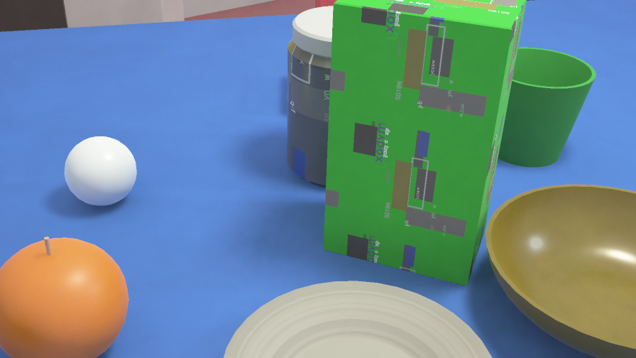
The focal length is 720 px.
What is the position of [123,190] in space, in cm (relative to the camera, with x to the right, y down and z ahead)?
(-13.9, 0.8, 51.1)

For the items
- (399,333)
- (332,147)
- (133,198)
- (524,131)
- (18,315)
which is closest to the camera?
(18,315)

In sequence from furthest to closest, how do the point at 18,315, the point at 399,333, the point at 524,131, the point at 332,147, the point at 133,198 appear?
the point at 524,131 → the point at 133,198 → the point at 332,147 → the point at 399,333 → the point at 18,315

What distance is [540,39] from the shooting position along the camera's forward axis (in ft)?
2.816

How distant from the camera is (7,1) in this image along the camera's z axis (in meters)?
2.657

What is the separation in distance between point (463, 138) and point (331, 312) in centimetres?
12.6

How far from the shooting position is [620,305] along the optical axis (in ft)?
1.450

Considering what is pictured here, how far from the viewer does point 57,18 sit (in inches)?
107.66

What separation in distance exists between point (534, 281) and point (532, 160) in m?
0.159

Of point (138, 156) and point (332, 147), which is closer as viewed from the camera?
point (332, 147)

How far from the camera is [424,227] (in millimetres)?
449

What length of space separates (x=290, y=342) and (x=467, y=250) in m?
0.126

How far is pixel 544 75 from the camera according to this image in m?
0.618

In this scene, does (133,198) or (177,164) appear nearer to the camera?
(133,198)

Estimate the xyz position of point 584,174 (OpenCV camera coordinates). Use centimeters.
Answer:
(21.8, -0.4, 58.6)

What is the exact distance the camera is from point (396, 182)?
0.440m

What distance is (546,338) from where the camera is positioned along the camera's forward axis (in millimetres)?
421

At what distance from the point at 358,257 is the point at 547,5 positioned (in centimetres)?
64.0

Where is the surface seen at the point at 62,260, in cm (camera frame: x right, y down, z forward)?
(-13.0, 4.2, 36.6)

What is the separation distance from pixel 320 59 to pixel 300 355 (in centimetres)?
21.0

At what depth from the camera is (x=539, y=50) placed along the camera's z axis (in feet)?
2.011

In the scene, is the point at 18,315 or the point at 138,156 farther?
the point at 138,156

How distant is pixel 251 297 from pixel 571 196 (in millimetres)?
228
